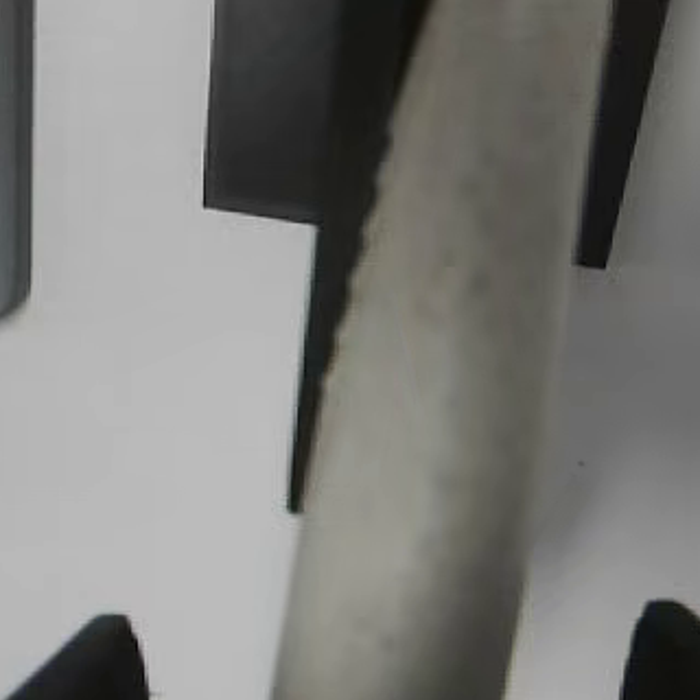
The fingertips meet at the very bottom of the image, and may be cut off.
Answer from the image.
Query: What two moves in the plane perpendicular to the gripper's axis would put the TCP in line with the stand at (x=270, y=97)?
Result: 1.9 centimetres left and 5.5 centimetres up
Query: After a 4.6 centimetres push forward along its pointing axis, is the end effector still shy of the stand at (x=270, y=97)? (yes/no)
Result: Yes
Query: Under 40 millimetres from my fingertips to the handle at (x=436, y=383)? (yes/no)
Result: No
